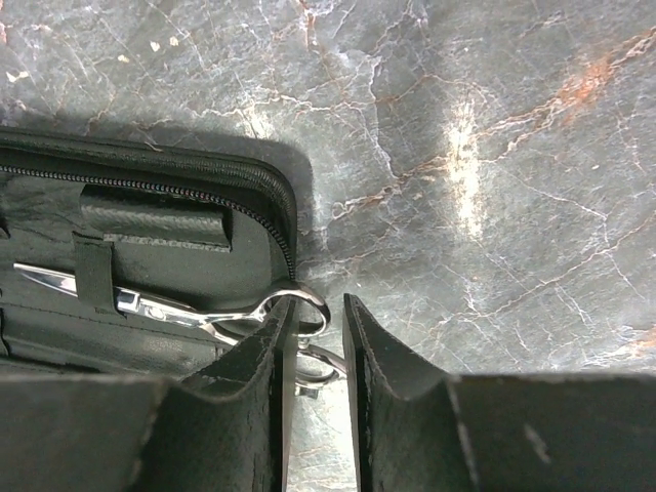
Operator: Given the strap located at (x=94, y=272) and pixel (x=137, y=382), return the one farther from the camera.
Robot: Looks like the strap located at (x=94, y=272).
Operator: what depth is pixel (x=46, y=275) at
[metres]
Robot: It's about 0.175 m away.
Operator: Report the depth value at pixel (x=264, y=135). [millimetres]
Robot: Maybe 141 mm.
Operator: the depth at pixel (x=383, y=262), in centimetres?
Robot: The camera is 15.6 cm from pixel (x=383, y=262).
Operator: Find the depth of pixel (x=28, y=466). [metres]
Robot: It's about 0.030 m away.
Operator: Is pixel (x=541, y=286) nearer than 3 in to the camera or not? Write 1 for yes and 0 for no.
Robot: 0
